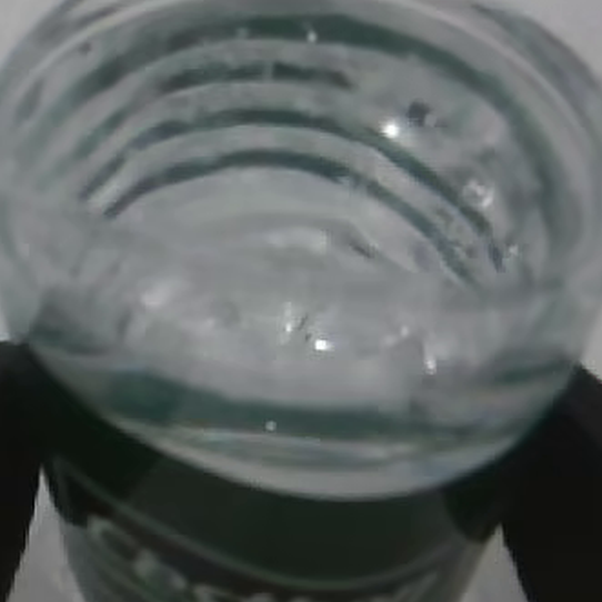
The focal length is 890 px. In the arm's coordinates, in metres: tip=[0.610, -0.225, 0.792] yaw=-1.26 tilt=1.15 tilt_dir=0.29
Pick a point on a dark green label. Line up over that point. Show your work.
Dark green label: at (262, 579)
Where the gripper would land: (246, 486)
Gap right in the picture ~ -0.002 m
Gap up in the picture ~ -0.035 m
Picture right, in the arm's axes = (cos(yaw), sin(yaw)) = (cos(-1.26), sin(-1.26)) = (0.306, -0.952)
Picture up, in the arm's axes = (-sin(yaw), cos(yaw)) = (0.952, 0.306)
Move = gap right * picture right + gap up * picture up = -0.002 * (0.306, -0.952) + (-0.035) * (0.952, 0.306) = (-0.034, -0.009) m
Target = tip + move = (0.610, -0.225) + (-0.034, -0.009) = (0.576, -0.234) m
Length of the move = sqrt((-0.034)**2 + (-0.009)**2) = 0.035 m
Lined up before the move (within 0.02 m)? 0.035 >= 0.02, so no
